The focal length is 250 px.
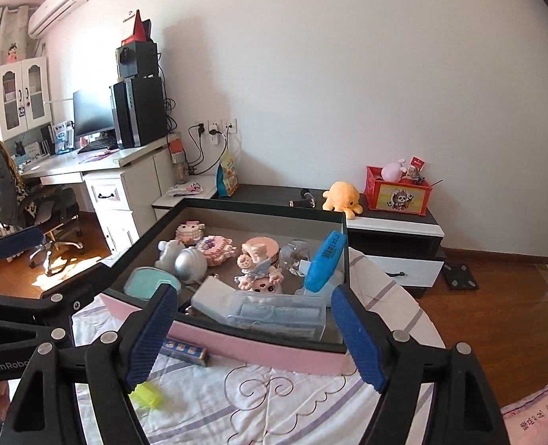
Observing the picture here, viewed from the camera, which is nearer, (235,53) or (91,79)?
(235,53)

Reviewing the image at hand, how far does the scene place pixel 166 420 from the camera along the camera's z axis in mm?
154

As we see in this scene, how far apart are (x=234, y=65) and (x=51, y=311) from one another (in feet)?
4.52

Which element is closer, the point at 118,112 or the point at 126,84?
the point at 126,84

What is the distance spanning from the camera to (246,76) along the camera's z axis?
3.739ft

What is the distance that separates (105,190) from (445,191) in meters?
1.90

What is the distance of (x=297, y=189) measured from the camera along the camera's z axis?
137.2 cm

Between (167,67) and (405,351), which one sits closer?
(405,351)

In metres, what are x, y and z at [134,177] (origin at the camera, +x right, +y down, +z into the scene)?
(-0.659, -0.220, 1.021)

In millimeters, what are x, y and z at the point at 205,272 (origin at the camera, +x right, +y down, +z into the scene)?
(-90, 67, 313)

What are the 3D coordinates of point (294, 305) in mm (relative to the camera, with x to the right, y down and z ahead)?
(19, 75, 213)

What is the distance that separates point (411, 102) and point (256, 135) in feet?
2.94

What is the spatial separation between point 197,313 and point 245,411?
0.13 metres

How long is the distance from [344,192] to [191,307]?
95.1cm

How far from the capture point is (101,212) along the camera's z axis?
3.487 ft

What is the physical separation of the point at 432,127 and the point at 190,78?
1400 millimetres

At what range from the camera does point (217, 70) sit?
1.14 metres

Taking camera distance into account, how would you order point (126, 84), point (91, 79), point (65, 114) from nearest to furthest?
point (126, 84), point (91, 79), point (65, 114)

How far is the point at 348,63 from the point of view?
3.365 ft

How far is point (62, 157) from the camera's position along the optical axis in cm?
126.1

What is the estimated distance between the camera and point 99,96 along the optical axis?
44.10 inches

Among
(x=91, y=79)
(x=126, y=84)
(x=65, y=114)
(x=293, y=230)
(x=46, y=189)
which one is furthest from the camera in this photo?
(x=65, y=114)

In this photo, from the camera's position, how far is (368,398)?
17.6 centimetres
